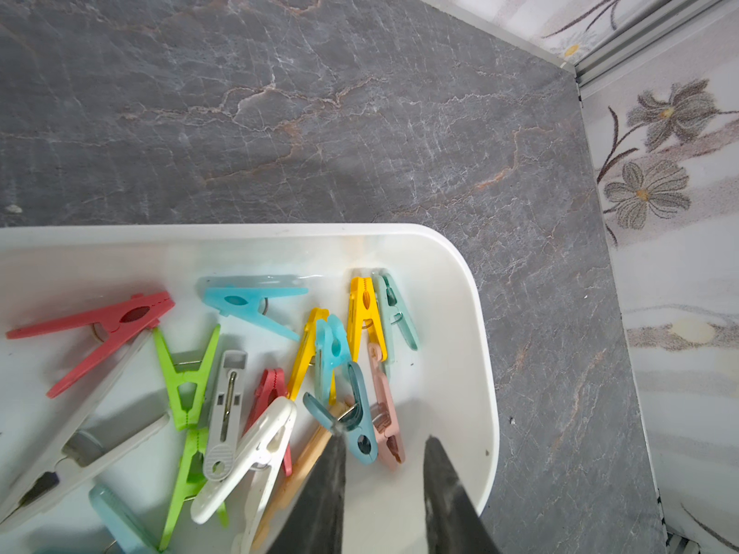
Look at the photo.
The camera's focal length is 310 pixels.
**Which object lies further away from the lens, the surface at (360,417) or the surface at (646,352)?**
The surface at (646,352) is deeper.

**Which object lies further away from the lens, the surface at (342,417) or the surface at (671,52)?**
The surface at (671,52) is deeper.

**Which object lies further away from the lens, the surface at (326,519) or the surface at (492,446)?**
The surface at (492,446) is deeper.

